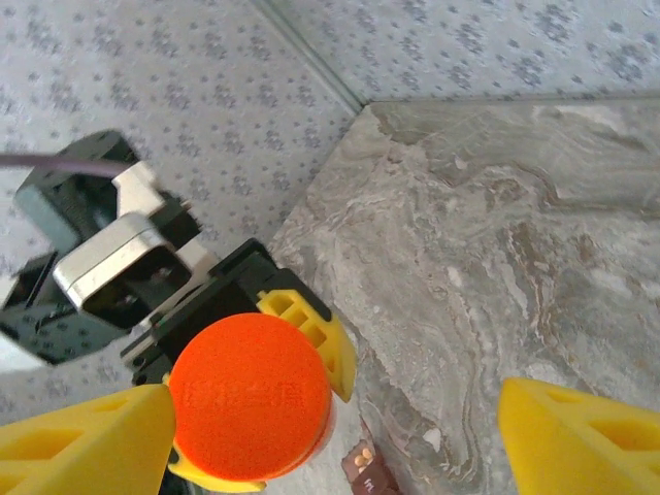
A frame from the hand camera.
the orange cap at column 251, row 387 left-right relation to gripper: Left.
forward reach from fingertips to the orange cap at column 251, row 387: 2.2cm.
